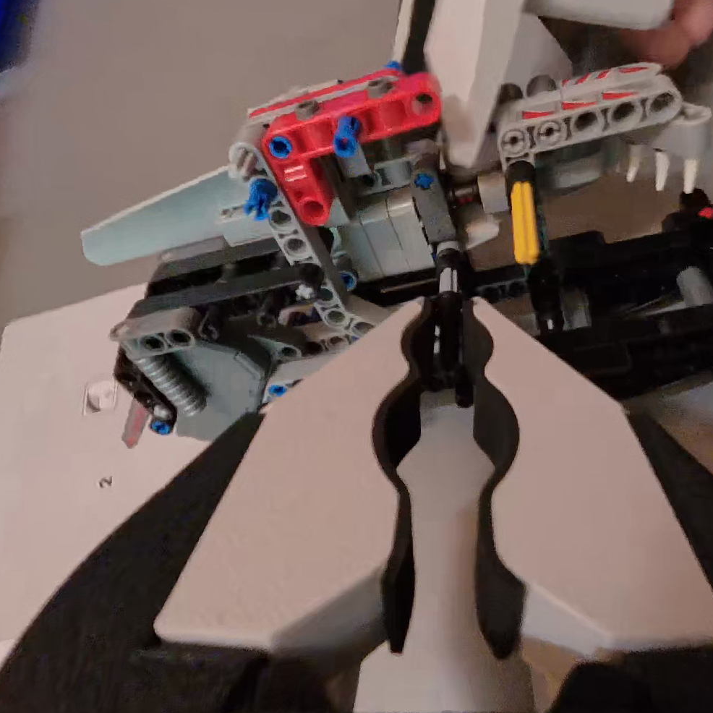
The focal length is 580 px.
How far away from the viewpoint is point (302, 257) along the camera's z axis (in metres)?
0.147

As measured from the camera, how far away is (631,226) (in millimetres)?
184

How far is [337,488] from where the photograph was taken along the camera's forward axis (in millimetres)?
84

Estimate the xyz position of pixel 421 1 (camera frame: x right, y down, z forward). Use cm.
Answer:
(2.2, -10.3, 16.9)

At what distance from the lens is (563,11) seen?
0.135 metres

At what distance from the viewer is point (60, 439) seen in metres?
0.252

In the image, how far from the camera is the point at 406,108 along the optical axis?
0.125 metres

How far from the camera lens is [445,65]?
134mm

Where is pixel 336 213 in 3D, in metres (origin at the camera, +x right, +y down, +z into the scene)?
(-0.002, -0.035, 0.144)

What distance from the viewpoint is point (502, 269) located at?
0.158 meters

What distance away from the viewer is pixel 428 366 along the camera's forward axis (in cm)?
13.2

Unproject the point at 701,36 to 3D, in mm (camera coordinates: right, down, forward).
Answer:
(115, -105, 176)
